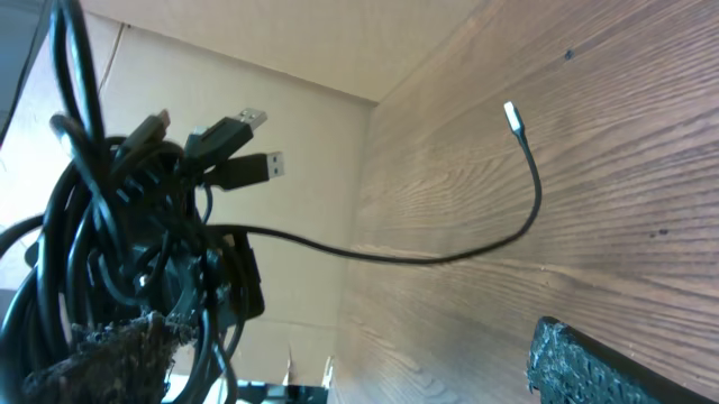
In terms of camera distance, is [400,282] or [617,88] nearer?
[617,88]

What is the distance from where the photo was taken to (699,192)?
23.1cm

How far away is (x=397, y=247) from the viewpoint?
26.66 inches

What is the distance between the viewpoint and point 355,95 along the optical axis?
38.10 inches

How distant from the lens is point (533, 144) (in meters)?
0.382

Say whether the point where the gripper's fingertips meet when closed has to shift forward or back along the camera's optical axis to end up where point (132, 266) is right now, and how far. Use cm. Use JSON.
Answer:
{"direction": "forward", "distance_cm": 9.5}

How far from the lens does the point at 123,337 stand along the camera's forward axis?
0.241 ft

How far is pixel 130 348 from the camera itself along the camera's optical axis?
76 mm

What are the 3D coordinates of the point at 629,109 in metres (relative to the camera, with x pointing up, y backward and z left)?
(0.072, -0.285, -0.216)

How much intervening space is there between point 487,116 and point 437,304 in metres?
0.264

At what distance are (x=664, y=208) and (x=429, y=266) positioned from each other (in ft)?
1.080

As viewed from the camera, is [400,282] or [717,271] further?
[400,282]

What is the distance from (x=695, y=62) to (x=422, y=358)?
0.442m

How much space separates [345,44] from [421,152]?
0.281m

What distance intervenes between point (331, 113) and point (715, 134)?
87.0 centimetres

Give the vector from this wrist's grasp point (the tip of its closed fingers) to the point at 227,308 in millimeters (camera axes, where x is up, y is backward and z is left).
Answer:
(-20, -88, 65)

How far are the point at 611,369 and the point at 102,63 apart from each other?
113.4cm

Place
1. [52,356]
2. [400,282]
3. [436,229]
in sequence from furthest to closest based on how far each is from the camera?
[400,282]
[436,229]
[52,356]

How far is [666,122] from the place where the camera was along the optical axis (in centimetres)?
25.7

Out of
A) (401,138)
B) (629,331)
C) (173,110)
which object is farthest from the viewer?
(173,110)

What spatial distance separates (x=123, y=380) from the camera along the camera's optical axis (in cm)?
7.5

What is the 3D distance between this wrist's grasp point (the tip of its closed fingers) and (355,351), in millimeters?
763

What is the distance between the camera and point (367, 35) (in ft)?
2.251

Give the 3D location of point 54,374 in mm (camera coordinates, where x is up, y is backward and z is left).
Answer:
(-29, -61, 51)

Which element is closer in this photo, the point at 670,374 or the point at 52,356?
the point at 52,356

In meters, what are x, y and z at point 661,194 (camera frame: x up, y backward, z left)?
(0.004, -0.251, -0.212)

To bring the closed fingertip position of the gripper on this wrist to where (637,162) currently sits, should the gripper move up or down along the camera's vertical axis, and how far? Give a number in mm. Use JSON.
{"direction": "up", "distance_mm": 64}
